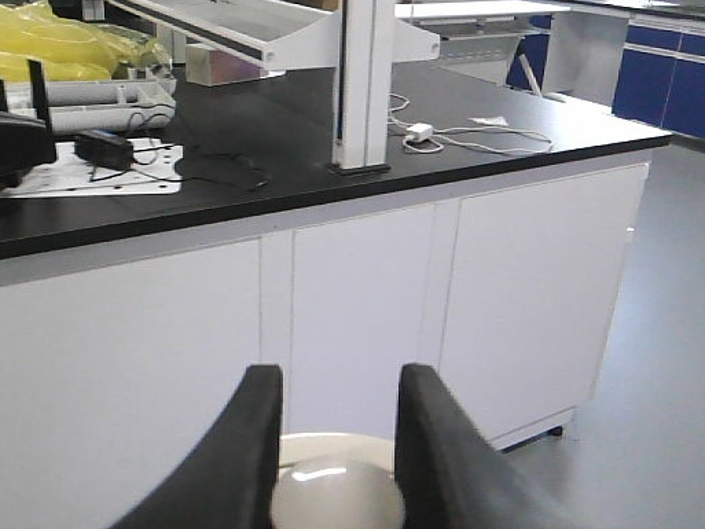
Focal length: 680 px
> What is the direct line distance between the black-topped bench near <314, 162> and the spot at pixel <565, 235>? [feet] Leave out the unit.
1.9
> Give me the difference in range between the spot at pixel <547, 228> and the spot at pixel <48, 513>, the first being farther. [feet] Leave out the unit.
1.1
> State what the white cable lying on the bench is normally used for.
Carrying electrical power or signals
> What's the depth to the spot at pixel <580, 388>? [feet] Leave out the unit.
5.7
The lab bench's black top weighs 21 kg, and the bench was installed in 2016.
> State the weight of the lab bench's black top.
21 kg
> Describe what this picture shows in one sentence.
A gripper with two dark fingers is at a rounded, pale object in front of a lab bench with white panels and a black top, which has cables, a white post and some yellow plastic on it.
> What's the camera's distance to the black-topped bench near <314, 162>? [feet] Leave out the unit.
3.9
